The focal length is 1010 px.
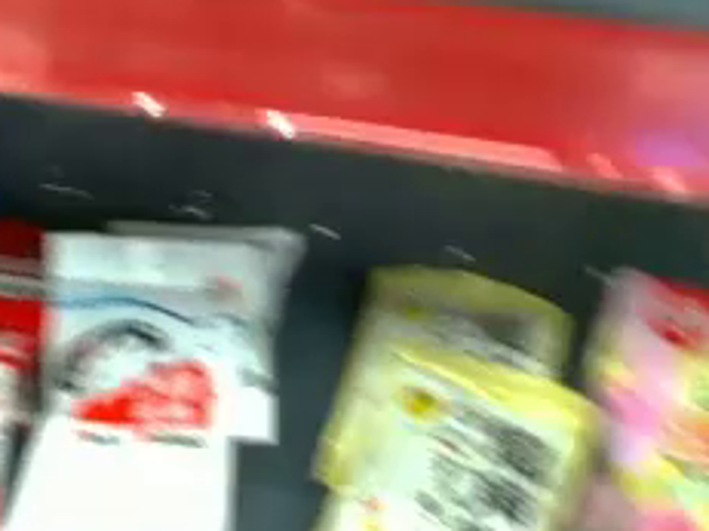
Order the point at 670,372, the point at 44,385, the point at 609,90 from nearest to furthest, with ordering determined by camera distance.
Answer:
the point at 609,90
the point at 670,372
the point at 44,385

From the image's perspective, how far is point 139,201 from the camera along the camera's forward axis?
0.77m

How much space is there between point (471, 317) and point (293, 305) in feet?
0.42

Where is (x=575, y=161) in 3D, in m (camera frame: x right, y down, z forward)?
(0.057, -0.027, 0.274)

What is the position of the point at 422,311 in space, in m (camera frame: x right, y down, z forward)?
(0.046, 0.032, 0.721)

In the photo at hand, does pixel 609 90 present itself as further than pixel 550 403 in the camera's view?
No

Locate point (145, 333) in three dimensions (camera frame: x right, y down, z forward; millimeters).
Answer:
(-136, 44, 656)

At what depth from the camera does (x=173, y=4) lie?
272mm

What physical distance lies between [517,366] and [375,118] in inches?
17.18

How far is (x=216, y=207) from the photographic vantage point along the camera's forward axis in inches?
29.81

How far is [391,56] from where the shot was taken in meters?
0.27

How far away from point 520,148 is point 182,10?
98 mm

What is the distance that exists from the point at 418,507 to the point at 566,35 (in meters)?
0.40

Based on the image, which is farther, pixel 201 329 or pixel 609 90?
pixel 201 329

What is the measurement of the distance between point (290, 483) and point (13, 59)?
0.41 metres

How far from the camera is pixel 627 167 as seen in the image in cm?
27.2

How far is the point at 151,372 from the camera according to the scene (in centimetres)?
63.9

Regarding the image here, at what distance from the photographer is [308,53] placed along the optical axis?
0.27 metres

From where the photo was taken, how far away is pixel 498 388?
0.67 m

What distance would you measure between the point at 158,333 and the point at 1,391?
106mm

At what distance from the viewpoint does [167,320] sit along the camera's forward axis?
2.176 feet

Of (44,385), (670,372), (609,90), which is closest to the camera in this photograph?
(609,90)
